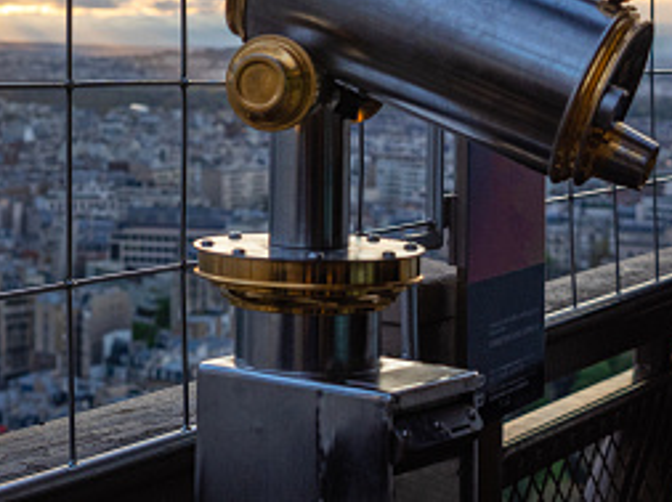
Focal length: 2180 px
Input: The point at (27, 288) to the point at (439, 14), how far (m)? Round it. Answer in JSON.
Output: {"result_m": 0.8}
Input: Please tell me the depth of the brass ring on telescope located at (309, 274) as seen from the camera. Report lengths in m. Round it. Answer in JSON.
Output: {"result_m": 1.9}
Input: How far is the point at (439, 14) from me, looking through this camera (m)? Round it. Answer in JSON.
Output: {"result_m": 1.8}
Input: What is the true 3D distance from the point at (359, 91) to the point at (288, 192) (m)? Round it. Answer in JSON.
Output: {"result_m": 0.1}
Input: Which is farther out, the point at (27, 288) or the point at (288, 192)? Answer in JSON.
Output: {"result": "point at (27, 288)"}
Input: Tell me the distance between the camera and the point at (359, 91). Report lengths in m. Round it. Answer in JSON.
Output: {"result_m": 1.9}
